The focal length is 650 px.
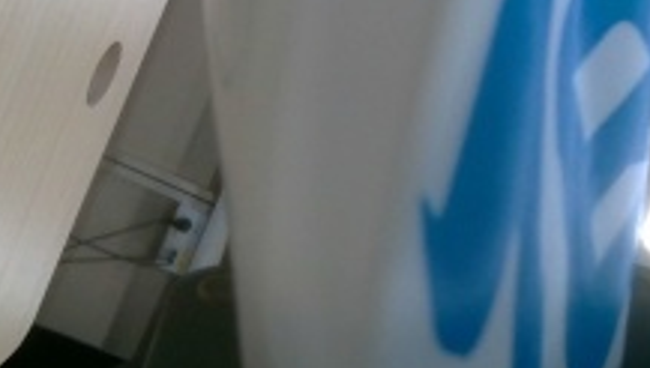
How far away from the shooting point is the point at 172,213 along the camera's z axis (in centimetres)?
151.6

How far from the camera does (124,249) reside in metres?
1.55

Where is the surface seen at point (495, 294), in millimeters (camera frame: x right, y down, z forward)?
(15, 10, 59)

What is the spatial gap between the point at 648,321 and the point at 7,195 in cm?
38.2

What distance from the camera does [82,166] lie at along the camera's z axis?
51.0 cm

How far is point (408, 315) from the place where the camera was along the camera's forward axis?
5.8cm

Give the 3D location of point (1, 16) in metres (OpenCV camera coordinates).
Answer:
(-0.138, -0.072, 0.273)

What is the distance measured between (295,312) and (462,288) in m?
0.02

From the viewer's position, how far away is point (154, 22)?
513mm

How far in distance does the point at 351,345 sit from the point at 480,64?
0.03m

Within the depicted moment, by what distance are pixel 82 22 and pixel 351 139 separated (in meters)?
0.35

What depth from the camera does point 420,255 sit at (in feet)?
0.19

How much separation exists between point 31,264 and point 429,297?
19.86 inches

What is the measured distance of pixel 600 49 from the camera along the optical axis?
0.06 metres

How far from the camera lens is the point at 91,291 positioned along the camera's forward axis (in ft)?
5.18

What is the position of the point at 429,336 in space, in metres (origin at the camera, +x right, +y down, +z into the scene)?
(0.009, 0.014, 0.059)

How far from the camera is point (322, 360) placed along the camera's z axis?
61 mm
